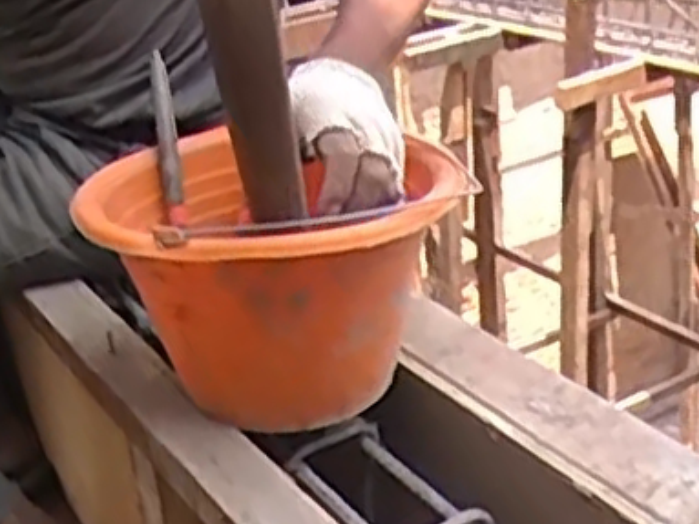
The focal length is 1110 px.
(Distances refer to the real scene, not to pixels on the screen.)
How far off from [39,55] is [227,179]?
20.1 centimetres

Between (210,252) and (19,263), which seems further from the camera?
(19,263)

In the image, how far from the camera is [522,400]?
2.511 ft

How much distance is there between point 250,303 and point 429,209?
123 mm

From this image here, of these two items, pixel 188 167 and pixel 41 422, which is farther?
pixel 41 422

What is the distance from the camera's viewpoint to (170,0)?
0.888 m

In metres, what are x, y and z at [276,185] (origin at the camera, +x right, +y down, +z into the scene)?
(-0.043, -0.045, 0.644)

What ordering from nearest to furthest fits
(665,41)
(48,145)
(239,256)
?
1. (239,256)
2. (48,145)
3. (665,41)

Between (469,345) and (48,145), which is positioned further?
(48,145)

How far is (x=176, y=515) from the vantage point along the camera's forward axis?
0.827m

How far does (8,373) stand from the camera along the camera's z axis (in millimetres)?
1183

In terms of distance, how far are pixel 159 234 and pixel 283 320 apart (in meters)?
0.092

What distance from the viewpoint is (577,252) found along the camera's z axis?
2.852m

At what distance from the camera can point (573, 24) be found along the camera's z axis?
2657 mm

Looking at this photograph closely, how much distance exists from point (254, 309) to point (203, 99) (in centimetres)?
29.7

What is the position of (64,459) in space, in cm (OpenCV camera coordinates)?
(-32.1, 22.3, 123.9)

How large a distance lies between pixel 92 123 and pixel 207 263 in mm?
315

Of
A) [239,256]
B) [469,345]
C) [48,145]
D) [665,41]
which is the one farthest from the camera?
[665,41]

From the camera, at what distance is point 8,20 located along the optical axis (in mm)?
900

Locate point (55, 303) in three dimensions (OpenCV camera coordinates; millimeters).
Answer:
(-253, 36, 944)

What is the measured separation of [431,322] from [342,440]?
11.1 cm

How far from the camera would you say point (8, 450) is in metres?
1.268

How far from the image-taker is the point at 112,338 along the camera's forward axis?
0.893 m
